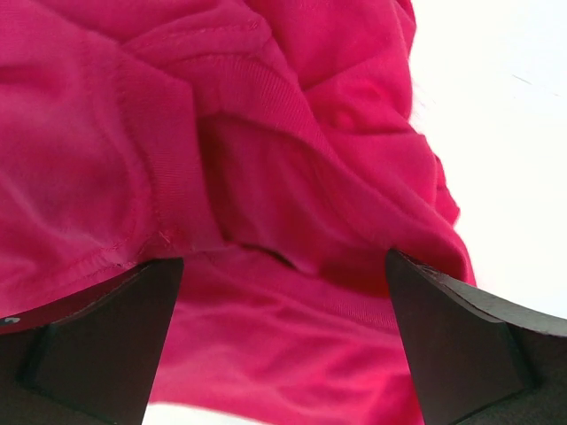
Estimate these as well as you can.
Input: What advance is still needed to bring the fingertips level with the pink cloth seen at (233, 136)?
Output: roughly 1.5 centimetres
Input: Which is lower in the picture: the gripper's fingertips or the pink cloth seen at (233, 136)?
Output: the gripper's fingertips
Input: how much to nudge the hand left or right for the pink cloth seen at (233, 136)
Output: 1.6 centimetres to the left
